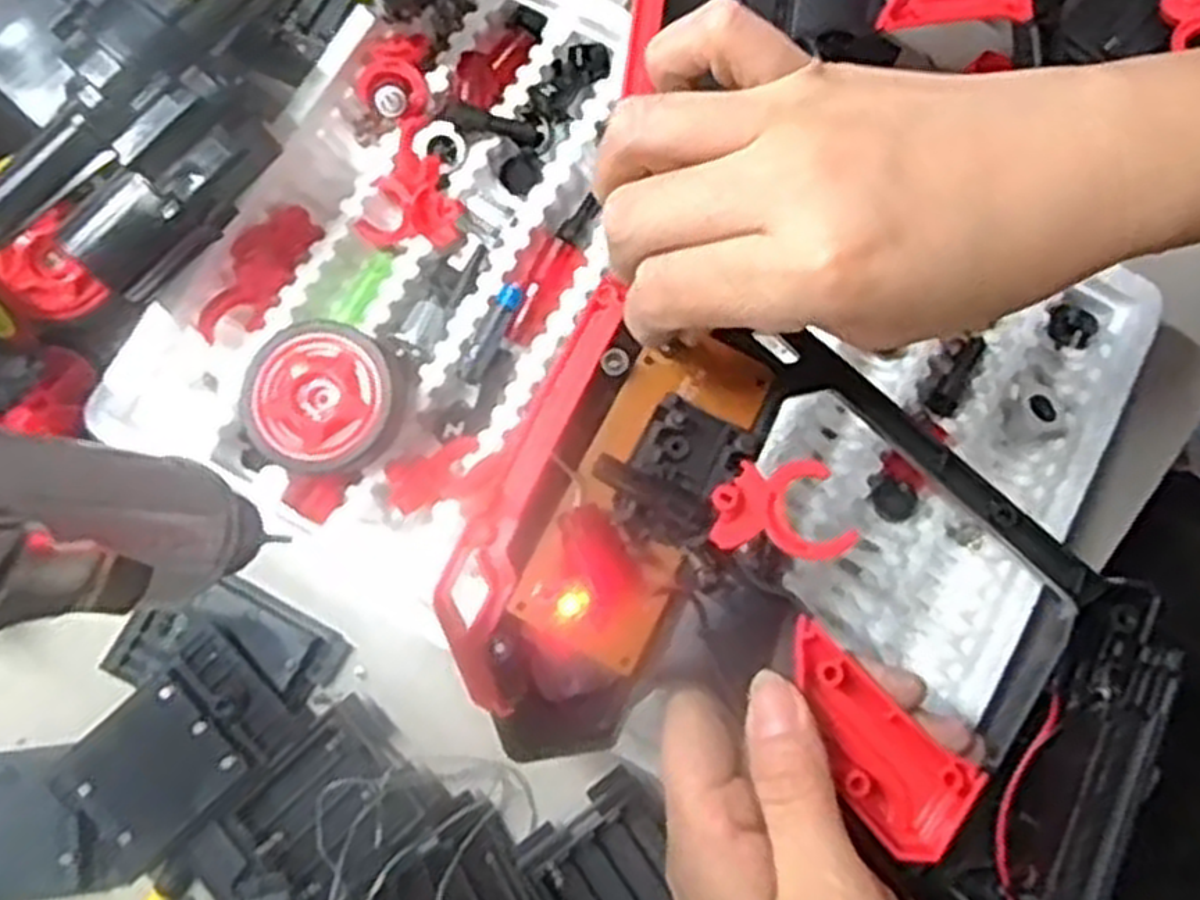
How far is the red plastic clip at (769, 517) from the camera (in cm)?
30.1
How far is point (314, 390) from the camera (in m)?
0.39
